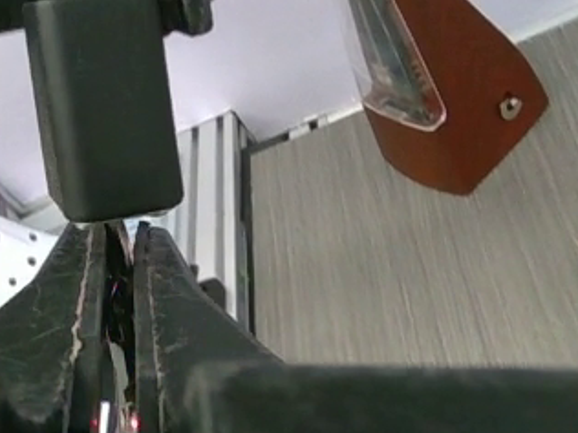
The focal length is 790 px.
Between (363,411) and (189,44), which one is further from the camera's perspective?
(189,44)

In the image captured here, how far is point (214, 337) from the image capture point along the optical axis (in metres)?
0.090

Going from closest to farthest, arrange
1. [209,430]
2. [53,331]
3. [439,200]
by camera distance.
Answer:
[209,430]
[53,331]
[439,200]

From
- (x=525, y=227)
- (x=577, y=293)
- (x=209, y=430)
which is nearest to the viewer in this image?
(x=209, y=430)

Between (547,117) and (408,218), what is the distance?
125 millimetres

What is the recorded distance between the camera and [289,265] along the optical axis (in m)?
0.656

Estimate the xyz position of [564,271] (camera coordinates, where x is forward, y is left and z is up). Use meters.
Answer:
(0.543, -0.168, -0.033)

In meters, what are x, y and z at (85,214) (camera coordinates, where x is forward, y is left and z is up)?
(0.111, 0.029, 0.000)

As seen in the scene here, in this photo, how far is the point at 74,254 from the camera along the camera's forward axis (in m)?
0.118

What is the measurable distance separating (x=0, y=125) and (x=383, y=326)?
1.530 ft

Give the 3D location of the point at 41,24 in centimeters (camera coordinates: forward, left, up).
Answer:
(10.5, 3.4, 2.7)

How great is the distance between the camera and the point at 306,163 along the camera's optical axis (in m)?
0.719

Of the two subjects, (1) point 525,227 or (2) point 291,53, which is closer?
(1) point 525,227

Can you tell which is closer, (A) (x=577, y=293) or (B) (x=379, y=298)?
(A) (x=577, y=293)

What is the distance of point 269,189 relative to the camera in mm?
722

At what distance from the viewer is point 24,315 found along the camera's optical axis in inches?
3.65

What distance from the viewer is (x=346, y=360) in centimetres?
57.6

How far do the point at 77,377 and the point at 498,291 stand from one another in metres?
0.506

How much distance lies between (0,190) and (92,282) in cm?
81.7

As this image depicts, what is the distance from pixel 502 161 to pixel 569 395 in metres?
0.600

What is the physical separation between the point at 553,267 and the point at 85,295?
0.488m

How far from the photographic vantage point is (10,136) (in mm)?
819

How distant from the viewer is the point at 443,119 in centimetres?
57.5
